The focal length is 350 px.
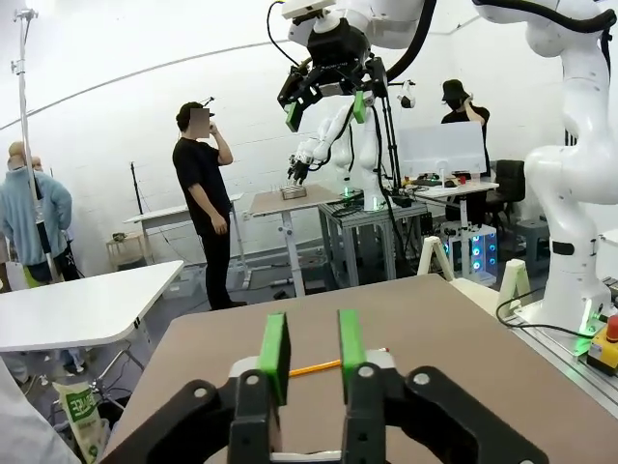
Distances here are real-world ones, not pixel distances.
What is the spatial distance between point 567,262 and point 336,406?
0.540 m

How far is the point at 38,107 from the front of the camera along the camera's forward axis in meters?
3.419

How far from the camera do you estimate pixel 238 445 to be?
0.272ft

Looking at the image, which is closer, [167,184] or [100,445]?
[100,445]

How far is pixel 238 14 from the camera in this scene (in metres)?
3.551

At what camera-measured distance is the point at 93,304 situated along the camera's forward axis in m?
0.866

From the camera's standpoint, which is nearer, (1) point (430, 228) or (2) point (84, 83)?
(1) point (430, 228)

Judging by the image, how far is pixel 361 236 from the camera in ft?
9.813

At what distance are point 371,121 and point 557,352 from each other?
1.950 meters

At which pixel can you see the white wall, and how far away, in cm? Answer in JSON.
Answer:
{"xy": [106, 125], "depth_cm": 362.8}

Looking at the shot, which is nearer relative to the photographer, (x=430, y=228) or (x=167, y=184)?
(x=430, y=228)

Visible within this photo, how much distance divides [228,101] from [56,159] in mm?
2406

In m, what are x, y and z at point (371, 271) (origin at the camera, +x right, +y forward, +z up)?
(0.488, 2.827, -0.256)

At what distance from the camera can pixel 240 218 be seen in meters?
4.098

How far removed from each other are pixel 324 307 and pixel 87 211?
427.5cm

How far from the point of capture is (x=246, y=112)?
3838 millimetres

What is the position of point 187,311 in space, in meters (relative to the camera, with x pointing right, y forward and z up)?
(-1.120, 2.999, -0.651)

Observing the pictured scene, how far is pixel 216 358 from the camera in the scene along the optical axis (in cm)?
55.1
